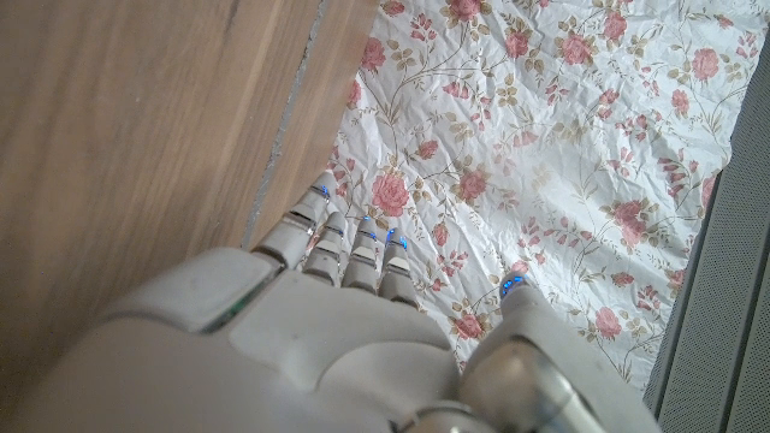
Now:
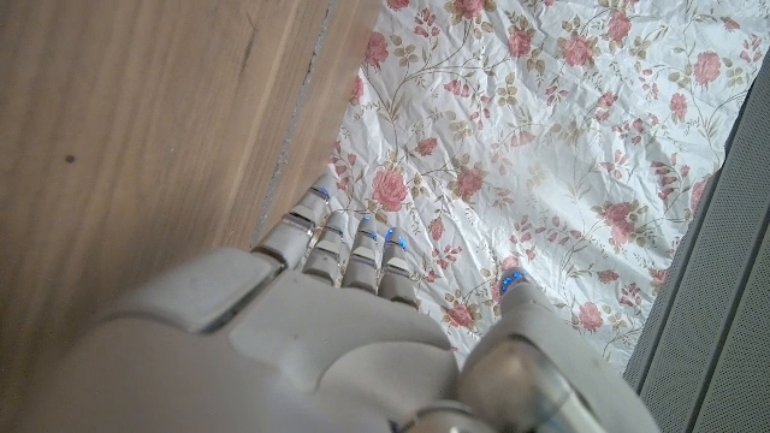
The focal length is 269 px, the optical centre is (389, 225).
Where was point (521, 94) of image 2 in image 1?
[521, 94]
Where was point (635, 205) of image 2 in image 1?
[645, 203]
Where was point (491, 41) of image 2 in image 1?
[488, 43]
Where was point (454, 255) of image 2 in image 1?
[460, 261]
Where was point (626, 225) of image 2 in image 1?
[637, 224]
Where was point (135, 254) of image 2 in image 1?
[86, 226]
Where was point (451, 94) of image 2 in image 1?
[450, 96]
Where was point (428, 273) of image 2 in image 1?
[434, 281]
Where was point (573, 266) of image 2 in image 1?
[585, 269]
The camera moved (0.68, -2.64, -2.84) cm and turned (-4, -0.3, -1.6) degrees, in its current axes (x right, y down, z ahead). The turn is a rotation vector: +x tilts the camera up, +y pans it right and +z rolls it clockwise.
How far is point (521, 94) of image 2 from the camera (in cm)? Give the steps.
Match in image 1: (521, 94)
Lens distortion: small, but non-square pixels can throw off triangulation
Depth ≈ 56.3 cm
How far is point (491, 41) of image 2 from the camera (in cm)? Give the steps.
Match in image 1: (488, 43)
Lens distortion: small, but non-square pixels can throw off triangulation
Depth ≈ 54.4 cm
